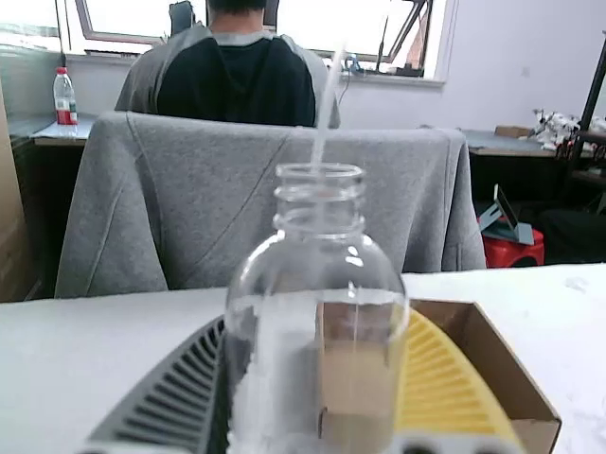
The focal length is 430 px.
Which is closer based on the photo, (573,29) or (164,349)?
(164,349)

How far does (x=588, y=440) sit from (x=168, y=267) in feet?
1.398

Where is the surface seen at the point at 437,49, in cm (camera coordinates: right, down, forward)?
(65.6, -87.8, 211.3)

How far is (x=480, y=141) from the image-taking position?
5.573ft

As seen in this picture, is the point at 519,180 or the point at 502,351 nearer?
the point at 502,351

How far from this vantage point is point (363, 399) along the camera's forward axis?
0.384 feet

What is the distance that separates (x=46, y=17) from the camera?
139.3 centimetres

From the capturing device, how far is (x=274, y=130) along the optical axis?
1.466 ft

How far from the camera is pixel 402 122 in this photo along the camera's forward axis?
2.182 meters

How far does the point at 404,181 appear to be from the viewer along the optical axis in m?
0.497

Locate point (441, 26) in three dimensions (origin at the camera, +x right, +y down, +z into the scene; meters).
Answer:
(0.660, -0.973, 2.069)

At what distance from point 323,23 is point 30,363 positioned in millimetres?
2033

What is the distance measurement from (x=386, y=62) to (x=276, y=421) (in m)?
2.225

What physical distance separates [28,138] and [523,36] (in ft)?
7.279

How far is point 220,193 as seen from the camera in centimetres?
46.0

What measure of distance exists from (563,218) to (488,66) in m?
1.209

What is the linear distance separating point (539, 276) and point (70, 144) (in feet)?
3.854

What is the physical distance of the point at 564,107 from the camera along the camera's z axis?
7.504 feet

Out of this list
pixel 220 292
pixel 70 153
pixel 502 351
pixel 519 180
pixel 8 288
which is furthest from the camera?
pixel 519 180

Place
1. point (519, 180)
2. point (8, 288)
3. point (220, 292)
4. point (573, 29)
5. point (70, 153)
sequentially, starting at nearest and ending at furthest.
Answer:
1. point (220, 292)
2. point (8, 288)
3. point (70, 153)
4. point (519, 180)
5. point (573, 29)

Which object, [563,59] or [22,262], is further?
[563,59]

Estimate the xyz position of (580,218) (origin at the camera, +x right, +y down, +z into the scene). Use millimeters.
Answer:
(812, -26, 1261)

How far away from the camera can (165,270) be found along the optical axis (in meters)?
0.495
